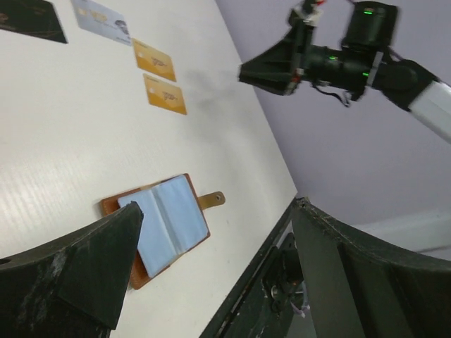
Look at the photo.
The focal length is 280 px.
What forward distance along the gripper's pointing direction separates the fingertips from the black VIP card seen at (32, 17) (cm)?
about 24.4 cm
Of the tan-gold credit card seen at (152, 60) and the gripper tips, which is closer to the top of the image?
the tan-gold credit card seen at (152, 60)
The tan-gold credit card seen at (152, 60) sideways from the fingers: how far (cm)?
11.7 cm to the left
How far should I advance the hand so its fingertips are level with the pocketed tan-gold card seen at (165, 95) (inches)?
about 12.1 in
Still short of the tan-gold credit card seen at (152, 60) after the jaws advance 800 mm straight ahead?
no
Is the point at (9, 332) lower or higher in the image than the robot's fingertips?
lower
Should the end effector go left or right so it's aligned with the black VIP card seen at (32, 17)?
left
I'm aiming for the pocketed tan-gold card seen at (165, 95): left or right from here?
left
